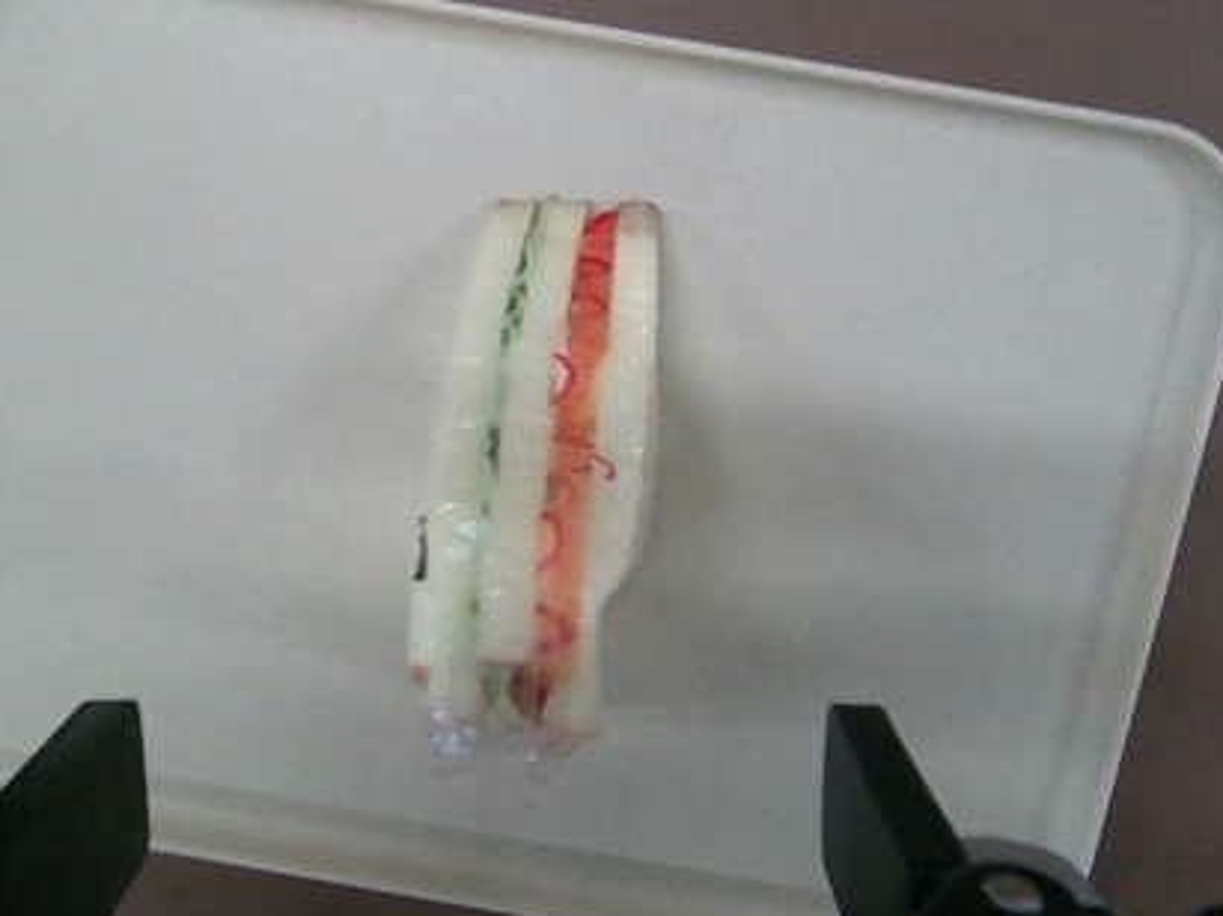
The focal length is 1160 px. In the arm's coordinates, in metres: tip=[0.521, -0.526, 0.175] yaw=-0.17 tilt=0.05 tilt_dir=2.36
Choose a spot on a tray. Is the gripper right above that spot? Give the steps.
Tray: pixel (191, 191)
Where the gripper would land: (546, 494)
Offset right in the image: about -0.102 m
Offset up in the image: about 0.074 m
Image right, in the arm's axes = (cos(yaw), sin(yaw)) = (cos(-0.17), sin(-0.17)) = (0.986, -0.169)
Image up, in the arm's axes = (-sin(yaw), cos(yaw)) = (0.169, 0.986)
Move = offset right * image right + offset up * image up = -0.102 * (0.986, -0.169) + 0.074 * (0.169, 0.986) = (-0.088, 0.090) m
Goal = tip + move = (0.521, -0.526) + (-0.088, 0.090) = (0.433, -0.436) m
Length of the move = sqrt((-0.088)^2 + 0.090^2) = 0.126 m
Lined up (within 0.02 m)? 0.126 >= 0.02, so no
